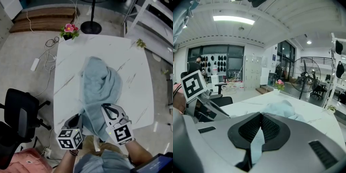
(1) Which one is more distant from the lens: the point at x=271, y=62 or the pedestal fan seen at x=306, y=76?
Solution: the point at x=271, y=62
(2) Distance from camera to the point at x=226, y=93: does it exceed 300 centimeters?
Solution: nope
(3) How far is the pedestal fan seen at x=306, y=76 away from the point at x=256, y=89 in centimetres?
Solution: 227 centimeters
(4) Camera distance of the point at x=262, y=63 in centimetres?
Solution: 292 centimeters
